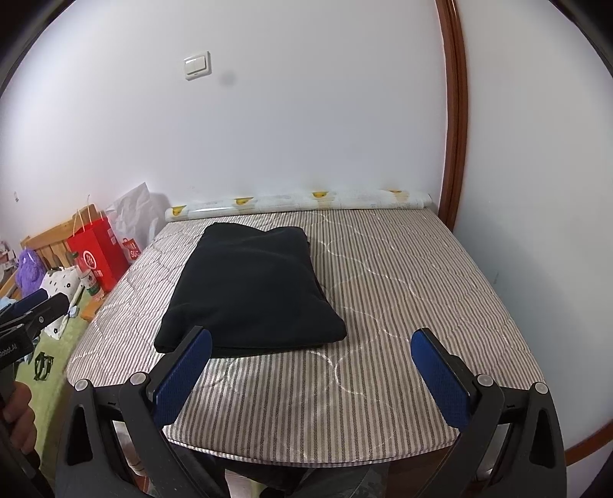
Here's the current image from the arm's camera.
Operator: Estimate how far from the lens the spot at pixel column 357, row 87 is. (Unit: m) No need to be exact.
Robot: 0.53 metres
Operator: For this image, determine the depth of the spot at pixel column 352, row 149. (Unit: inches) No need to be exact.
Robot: 26 inches
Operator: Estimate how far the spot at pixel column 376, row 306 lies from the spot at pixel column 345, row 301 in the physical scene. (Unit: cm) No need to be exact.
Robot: 5 centimetres
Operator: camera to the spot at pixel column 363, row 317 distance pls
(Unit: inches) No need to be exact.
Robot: 15 inches
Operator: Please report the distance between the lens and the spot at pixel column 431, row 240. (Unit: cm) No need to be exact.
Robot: 56 centimetres
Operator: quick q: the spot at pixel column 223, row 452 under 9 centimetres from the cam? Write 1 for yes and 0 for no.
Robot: 0
